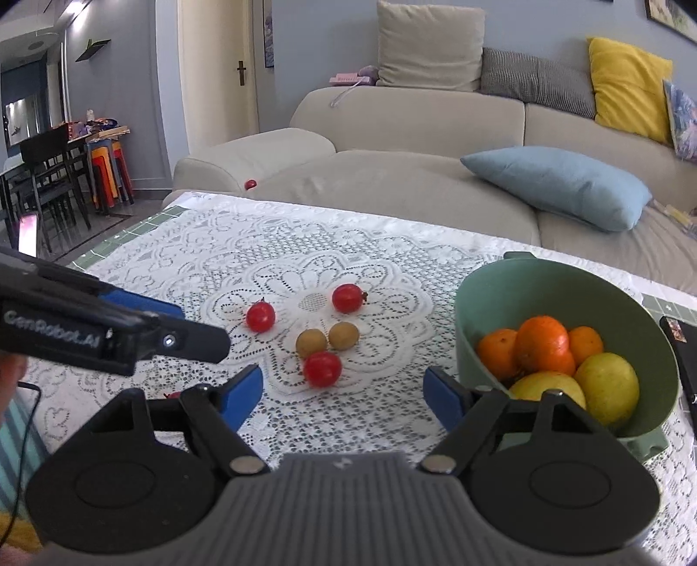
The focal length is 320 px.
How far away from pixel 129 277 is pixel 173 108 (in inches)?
86.42

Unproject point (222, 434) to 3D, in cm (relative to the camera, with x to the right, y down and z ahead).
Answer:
(-2.7, 3.2, 6.6)

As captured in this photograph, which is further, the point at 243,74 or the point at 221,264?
the point at 243,74

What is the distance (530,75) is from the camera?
89.4cm

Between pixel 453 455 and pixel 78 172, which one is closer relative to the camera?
pixel 453 455

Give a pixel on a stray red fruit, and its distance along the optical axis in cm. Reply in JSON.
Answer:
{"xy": [249, 184], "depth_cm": 86.4}

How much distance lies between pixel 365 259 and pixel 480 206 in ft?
1.137

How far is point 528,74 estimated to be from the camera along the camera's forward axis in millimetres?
897

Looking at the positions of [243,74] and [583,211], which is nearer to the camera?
[583,211]

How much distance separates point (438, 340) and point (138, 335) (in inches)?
10.57

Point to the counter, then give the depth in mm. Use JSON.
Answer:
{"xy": [144, 227], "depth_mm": 614}

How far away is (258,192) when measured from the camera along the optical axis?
782mm

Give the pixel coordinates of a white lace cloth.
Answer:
[357,244]

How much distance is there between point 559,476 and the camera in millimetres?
46

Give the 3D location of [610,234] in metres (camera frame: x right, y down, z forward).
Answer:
(0.568, -0.124, 0.513)

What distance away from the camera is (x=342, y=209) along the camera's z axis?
2.094 feet

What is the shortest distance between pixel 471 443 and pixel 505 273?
0.241 m

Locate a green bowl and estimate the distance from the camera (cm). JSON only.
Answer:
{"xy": [545, 279], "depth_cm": 26.9}

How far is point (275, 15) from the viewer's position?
1.248 metres

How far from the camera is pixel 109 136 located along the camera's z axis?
1857mm

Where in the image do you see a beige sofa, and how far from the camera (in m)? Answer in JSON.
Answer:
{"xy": [414, 183], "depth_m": 0.727}

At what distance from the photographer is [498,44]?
94.8 centimetres
